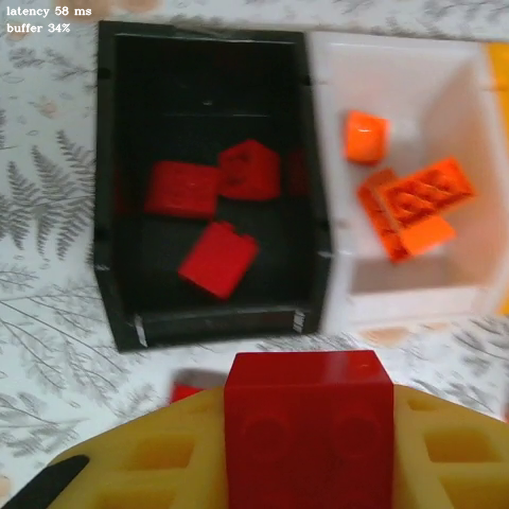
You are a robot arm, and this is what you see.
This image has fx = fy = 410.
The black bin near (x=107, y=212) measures 5 inches across.
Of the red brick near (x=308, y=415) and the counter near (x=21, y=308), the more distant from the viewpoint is the counter.
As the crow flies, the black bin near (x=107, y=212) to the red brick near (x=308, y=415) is 7 inches.
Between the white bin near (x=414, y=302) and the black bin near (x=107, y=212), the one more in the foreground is the black bin.
